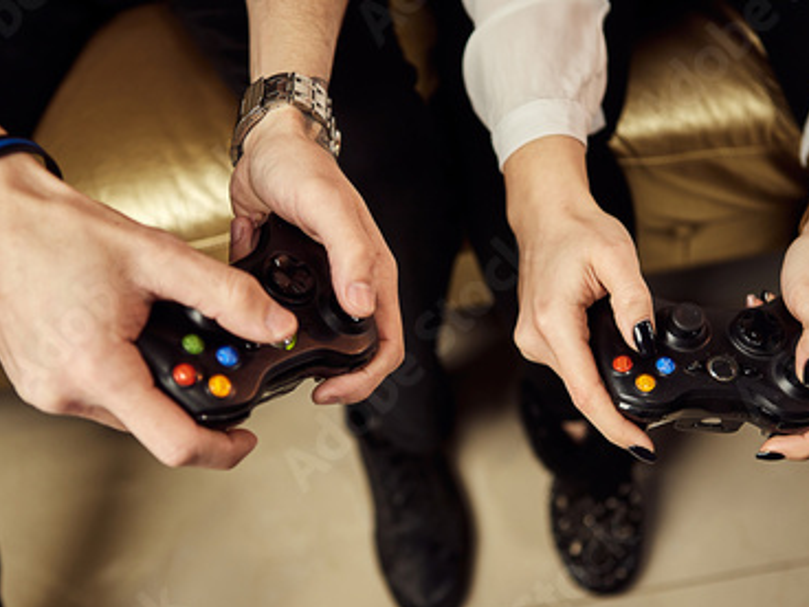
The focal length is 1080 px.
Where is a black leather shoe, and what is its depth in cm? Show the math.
Position in the image: (588, 498)
Edge pixels: (528, 381), (625, 588)
Apparent span = √((625 - 528)² + (588 - 381)²) = 229 px
True span ≈ 22.1 cm
Distance from the camera = focal length × true span / apparent span = 1080 × 22.1 / 229 = 104.2 cm
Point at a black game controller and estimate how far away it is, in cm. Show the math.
Position in the image: (253, 366)
Edge pixels: (161, 388), (335, 298)
Apparent span = √((335 - 161)² + (388 - 298)²) = 196 px
True span ≈ 11.4 cm
Distance from the camera = focal length × true span / apparent span = 1080 × 11.4 / 196 = 62.8 cm
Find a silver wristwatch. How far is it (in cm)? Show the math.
Position in the image: (282, 97)
Edge pixels: (240, 111), (330, 104)
Apparent span = √((330 - 240)² + (111 - 104)²) = 90 px
True span ≈ 6.0 cm
Distance from the camera = focal length × true span / apparent span = 1080 × 6.0 / 90 = 72.0 cm
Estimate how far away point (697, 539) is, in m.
1.066
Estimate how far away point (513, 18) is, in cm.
75.6
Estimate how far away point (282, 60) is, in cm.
73.8
